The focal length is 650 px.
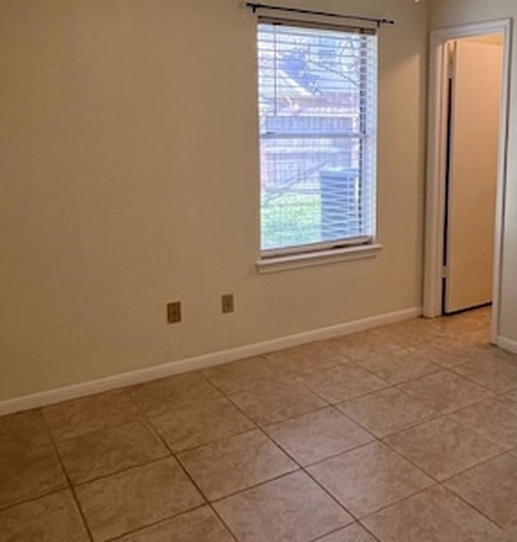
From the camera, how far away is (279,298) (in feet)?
14.1

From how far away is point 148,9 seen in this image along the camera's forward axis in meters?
3.71

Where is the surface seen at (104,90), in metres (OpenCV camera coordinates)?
(-0.74, -0.89, 3.64)

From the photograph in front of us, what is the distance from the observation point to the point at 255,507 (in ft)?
8.18

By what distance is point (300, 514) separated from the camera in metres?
2.42

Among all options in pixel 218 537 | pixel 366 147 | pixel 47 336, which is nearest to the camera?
pixel 218 537

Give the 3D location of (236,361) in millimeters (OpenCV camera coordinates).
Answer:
(-124, 582, 4164)

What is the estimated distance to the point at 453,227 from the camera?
482cm

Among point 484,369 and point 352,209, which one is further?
point 352,209

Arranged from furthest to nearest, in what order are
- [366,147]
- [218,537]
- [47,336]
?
[366,147] → [47,336] → [218,537]

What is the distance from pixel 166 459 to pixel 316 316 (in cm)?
179

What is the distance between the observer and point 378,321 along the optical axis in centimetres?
470

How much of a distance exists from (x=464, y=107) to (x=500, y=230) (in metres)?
1.09

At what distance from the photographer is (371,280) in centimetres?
463

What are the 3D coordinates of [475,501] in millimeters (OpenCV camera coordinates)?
(852, 909, 2376)

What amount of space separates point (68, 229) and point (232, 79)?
1252mm

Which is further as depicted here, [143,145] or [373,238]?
[373,238]

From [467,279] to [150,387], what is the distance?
8.56 ft

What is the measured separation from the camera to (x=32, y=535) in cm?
243

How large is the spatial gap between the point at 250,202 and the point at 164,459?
1.75 meters

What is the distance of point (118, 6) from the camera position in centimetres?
363

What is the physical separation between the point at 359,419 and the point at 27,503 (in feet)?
5.02

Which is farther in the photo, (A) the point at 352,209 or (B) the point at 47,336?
(A) the point at 352,209
